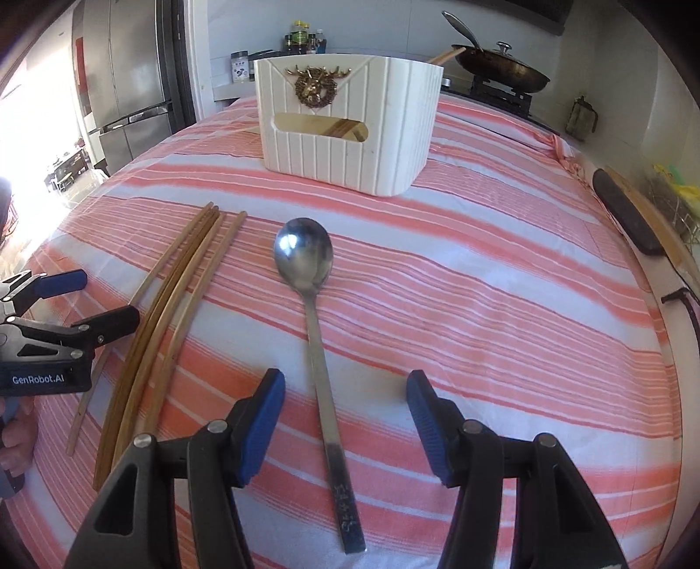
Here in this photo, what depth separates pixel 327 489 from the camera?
9.3cm

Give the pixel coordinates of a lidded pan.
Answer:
(502, 65)

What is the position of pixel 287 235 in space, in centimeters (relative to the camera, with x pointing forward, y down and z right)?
(14.5, -3.8, -3.2)

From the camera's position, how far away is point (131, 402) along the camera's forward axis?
0.333 feet

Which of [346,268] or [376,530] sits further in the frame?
[346,268]

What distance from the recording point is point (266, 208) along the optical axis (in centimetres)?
20.5

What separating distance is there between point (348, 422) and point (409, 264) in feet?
0.35

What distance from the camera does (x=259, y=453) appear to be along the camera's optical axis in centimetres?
7.6

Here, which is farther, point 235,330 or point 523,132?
point 523,132

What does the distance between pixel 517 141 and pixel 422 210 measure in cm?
44.8

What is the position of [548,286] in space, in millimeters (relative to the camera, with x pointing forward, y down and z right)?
(165, -13, 158)

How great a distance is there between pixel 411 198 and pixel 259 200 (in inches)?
5.25

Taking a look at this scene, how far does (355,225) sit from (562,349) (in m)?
0.17

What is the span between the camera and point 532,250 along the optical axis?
189mm

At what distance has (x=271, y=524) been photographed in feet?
0.26

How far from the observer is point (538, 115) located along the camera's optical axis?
657 mm

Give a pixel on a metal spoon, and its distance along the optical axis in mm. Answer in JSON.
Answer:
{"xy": [313, 315], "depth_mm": 143}

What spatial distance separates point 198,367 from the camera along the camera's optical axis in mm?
121

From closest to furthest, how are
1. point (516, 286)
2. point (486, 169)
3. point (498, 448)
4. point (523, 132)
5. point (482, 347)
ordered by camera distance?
point (498, 448) < point (482, 347) < point (516, 286) < point (486, 169) < point (523, 132)
